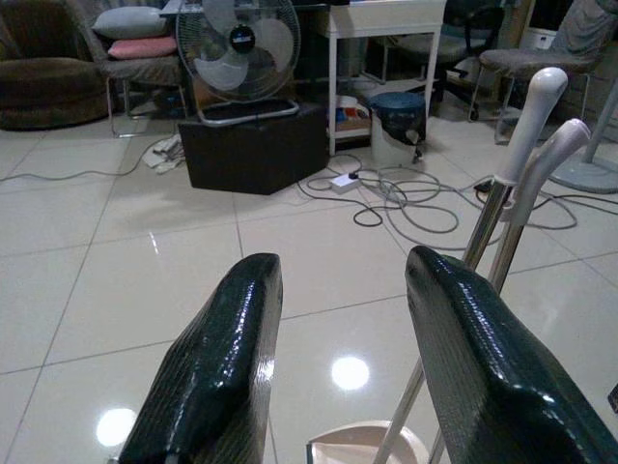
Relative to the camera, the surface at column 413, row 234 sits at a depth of 1.44 meters.
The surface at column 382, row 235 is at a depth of 1.44 meters.
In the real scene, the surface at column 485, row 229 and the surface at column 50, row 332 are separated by 1.21 meters, point to point.
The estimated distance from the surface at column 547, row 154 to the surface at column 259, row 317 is 0.34 meters.
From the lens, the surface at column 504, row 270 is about 0.38 meters away.
